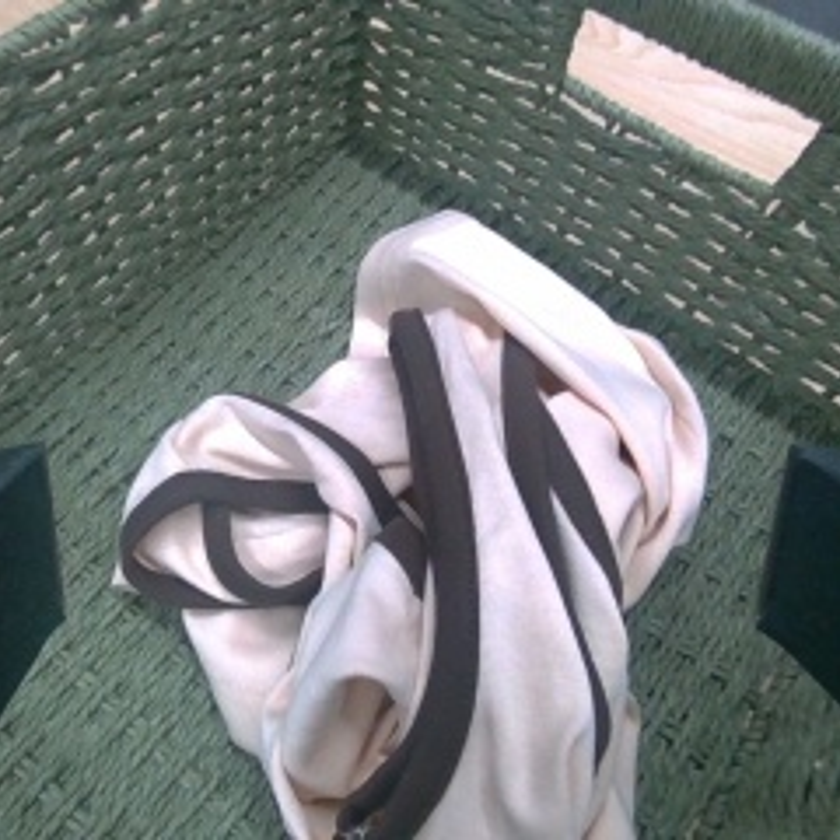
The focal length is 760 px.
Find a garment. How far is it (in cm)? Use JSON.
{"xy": [400, 533], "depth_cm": 18.6}
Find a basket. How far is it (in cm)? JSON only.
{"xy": [50, 253], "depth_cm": 23.5}
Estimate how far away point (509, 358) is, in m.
0.225
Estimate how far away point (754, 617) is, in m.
0.239
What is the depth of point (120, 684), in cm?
22.4
